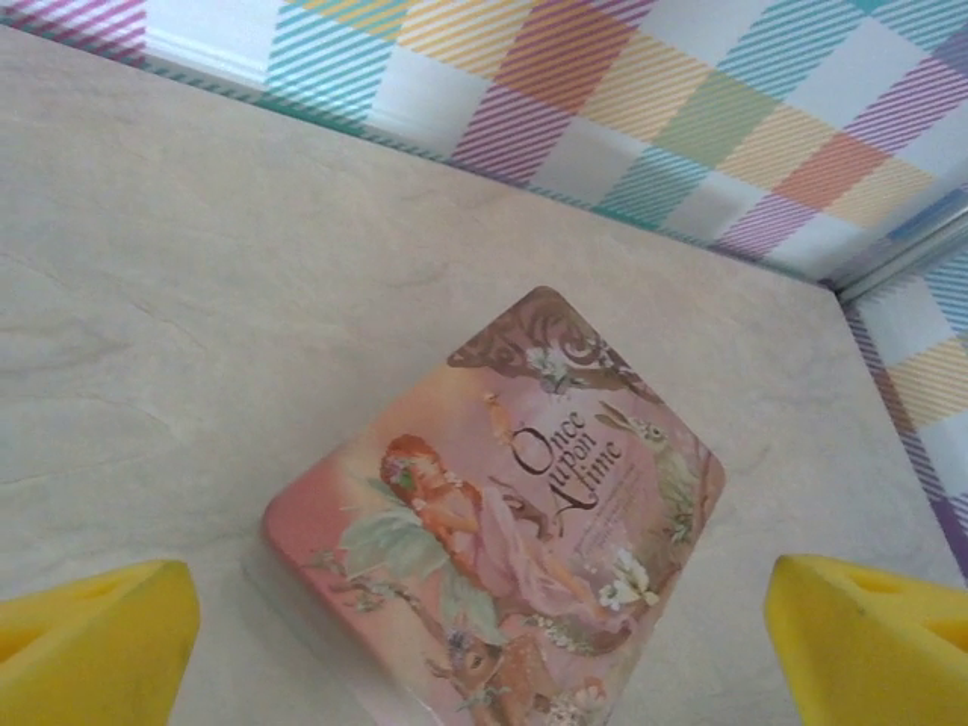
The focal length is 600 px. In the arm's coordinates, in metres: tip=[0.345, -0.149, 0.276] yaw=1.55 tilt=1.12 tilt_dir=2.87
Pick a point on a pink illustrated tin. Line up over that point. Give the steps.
Pink illustrated tin: at (501, 515)
Where the gripper would land: (230, 711)
Error right in the picture ≈ 0.100 m
Error up in the picture ≈ 0.083 m
Picture right, in the arm's axes = (cos(yaw), sin(yaw)) = (cos(1.55), sin(1.55)) = (0.021, 1.000)
Picture up, in the arm's axes = (-sin(yaw), cos(yaw)) = (-1.000, 0.021)
Move = error right × picture right + error up × picture up = 0.100 × (0.021, 1.000) + 0.083 × (-1.000, 0.021) = (-0.081, 0.102) m
New position = tip + move = (0.345, -0.149) + (-0.081, 0.102) = (0.264, -0.047) m
Distance to move = √((-0.081)² + 0.102²) = 0.130 m
Lined up before moving (within 0.02 m)? 0.130 ≥ 0.02, so no
